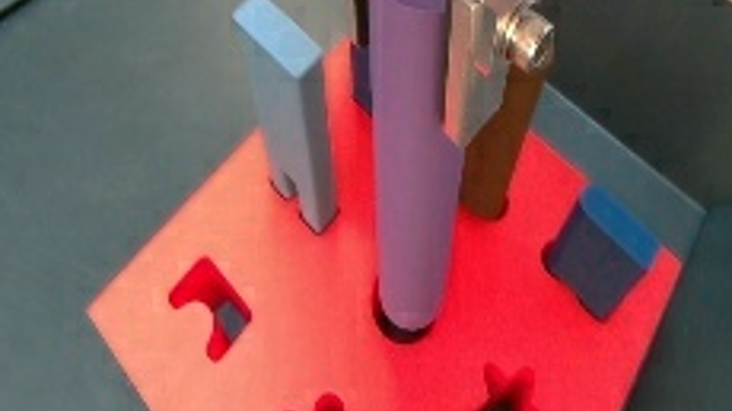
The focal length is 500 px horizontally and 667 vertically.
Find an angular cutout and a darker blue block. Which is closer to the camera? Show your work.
Angular cutout: at (205, 285), depth ≈ 28.2 cm
Darker blue block: at (599, 250), depth ≈ 23.6 cm
Depths: 23.6 < 28.2
Closer to the camera: darker blue block
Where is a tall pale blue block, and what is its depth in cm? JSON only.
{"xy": [284, 65], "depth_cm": 19.7}
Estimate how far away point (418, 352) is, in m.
0.25
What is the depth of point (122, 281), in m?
0.26
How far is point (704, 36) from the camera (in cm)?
29.4
